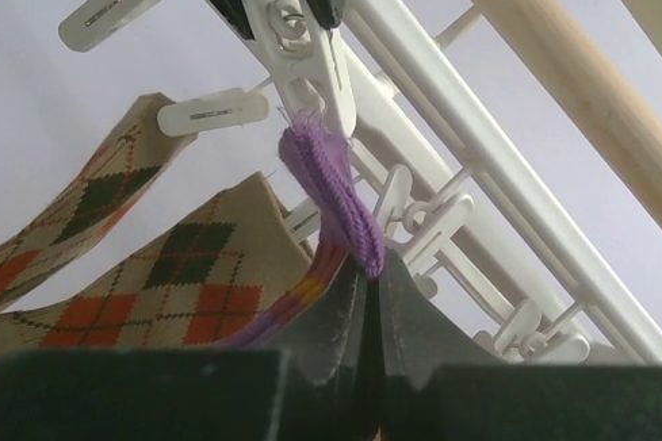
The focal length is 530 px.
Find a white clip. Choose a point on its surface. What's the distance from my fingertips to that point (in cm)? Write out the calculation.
Where the fingertips would meet: at (371, 267), depth ≈ 14.9 cm
White clip: at (305, 54), depth ≈ 13.9 cm
Ahead = object depth − fingertip depth = 13.9 − 14.9 = -1.0 cm
Right of the fingertips ≈ -1.7 cm
Down from the fingertips ≈ -5.7 cm
Total distance = √(ahead² + right² + down²) = √((-1.0)² + (-1.7)² + (-5.7)²) = 6.0 cm
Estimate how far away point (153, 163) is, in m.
0.238
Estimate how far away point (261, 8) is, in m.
0.137
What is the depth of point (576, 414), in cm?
3.3
